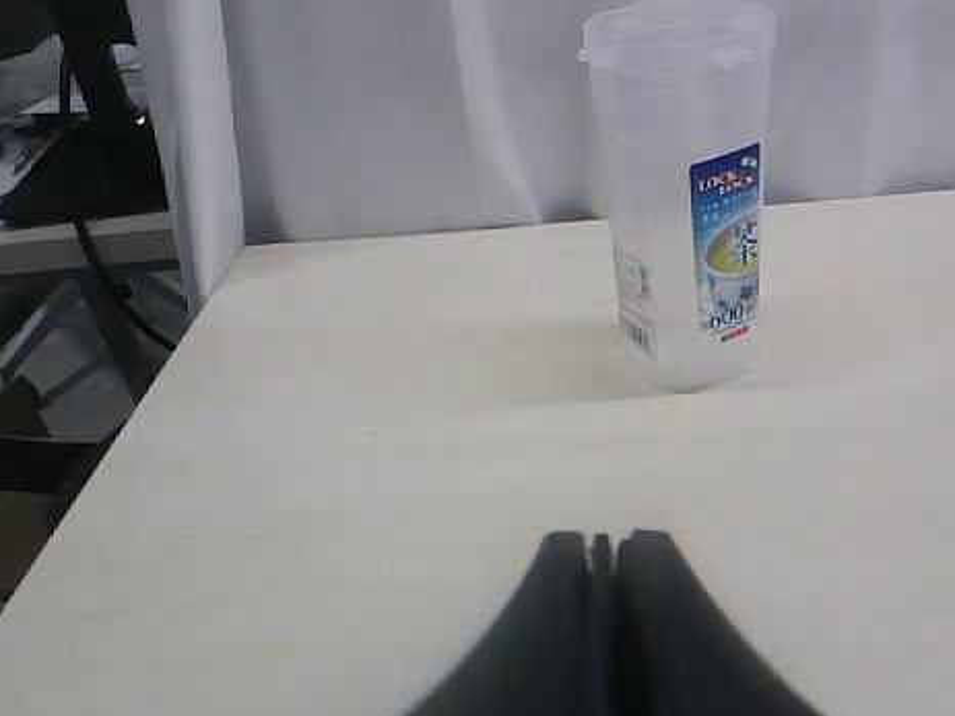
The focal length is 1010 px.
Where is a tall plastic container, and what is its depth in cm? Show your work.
Location: (681, 199)
Endpoints: (677, 5), (677, 391)
Apparent size = 391 - 5 = 386 px
True size ≈ 17.9 cm
Distance from the camera = focal length · true size / apparent size = 1010 · 17.9 / 386 = 46.8 cm
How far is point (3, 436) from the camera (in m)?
1.40
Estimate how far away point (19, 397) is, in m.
1.51
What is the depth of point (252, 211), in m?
0.69
